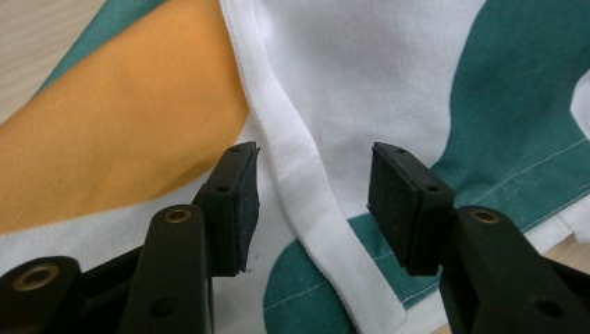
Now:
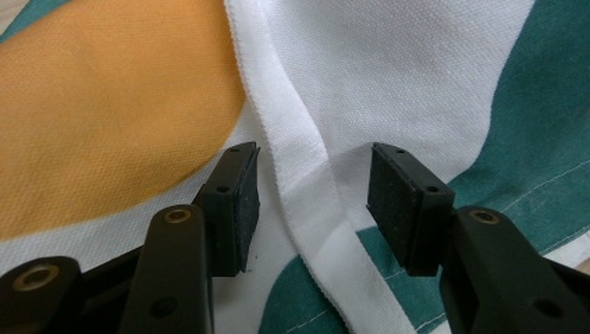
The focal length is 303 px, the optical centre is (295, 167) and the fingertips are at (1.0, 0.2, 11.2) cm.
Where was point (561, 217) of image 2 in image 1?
[532, 203]
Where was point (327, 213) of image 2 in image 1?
[321, 203]
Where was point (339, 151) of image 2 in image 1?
[328, 149]
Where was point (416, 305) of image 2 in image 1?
[402, 281]
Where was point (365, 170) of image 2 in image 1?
[350, 166]
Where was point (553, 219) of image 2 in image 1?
[524, 204]
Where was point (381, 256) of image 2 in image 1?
[370, 240]
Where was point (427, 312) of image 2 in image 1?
[412, 287]
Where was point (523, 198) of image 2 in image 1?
[498, 187]
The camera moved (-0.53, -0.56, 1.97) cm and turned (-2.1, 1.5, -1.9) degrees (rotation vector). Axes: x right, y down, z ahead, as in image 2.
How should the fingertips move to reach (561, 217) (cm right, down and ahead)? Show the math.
Match in image 1: (532, 203)
Lens distortion: small
With the camera's turn undone = (532, 203) rotated by (2.1, -1.5, 1.9) degrees = (517, 199)
Parallax in x = 517 - 561 = -44 px
Pixels from centre = 517 - 295 = 222 px
Depth = (focal length * move right - pixels from centre * move ahead) / parallax = (303 * (-0.53) - 222 * 1.97) / (-44) = (-160.59 - 437.34) / (-44) = -597.93 / (-44) = 13.6 cm
Right of the camera ≈ 12.1 cm
Down from the camera ≈ 2.3 cm
Offset = (right, down, depth) - fingertips = (12.1, 2.3, 13.6) - (1.0, 0.2, 11.2) = (11.1, 2.1, 2.4) cm
Between the fingers? no
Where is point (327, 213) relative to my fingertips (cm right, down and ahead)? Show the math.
Match in image 1: (321, 203)
Lens distortion: small
With the camera's turn undone = (321, 203) rotated by (2.1, -1.5, 1.9) degrees = (312, 192)
Parallax in y = 192 - 213 = -21 px
Pixels from centre = 192 - 167 = 25 px
Depth = (focal length * move down - pixels from centre * move ahead) / parallax = (303 * (-0.56) - 25 * 1.97) / (-21) = (-169.68 - 49.25) / (-21) = -218.93 / (-21) = 10.4 cm
Right of the camera = (x - centre x) * depth / focal length = (327 - 295) * 10.4 / 303 = 1.1 cm
Down from the camera = (y - centre y) * depth / focal length = (213 - 167) * 10.4 / 303 = 1.6 cm
Offset = (right, down, depth) - fingertips = (1.1, 1.6, 10.4) - (1.0, 0.2, 11.2) = (0.1, 1.4, -0.8) cm
Between the fingers? maybe
